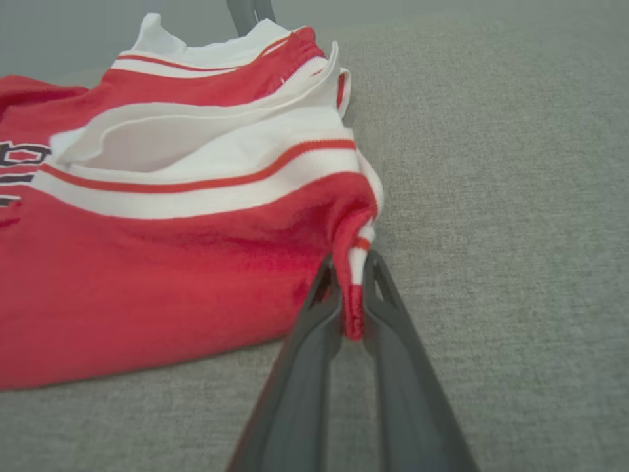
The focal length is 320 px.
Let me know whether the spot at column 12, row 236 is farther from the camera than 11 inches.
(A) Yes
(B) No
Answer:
(B)
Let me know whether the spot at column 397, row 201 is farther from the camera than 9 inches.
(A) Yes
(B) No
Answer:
(B)
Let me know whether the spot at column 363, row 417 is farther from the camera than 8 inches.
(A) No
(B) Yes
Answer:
(A)
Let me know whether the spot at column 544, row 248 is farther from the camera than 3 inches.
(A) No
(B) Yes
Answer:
(B)
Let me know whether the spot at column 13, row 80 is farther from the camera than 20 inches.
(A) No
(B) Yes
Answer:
(A)
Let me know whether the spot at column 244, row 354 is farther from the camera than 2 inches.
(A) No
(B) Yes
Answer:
(B)
